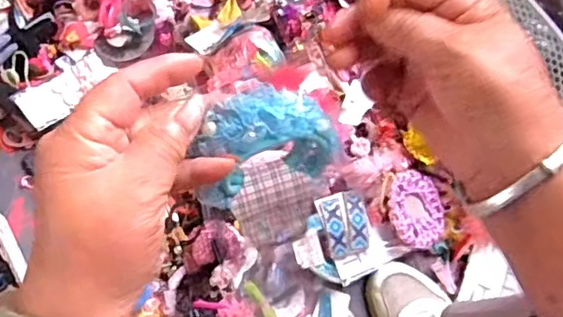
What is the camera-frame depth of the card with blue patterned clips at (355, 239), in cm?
74.9
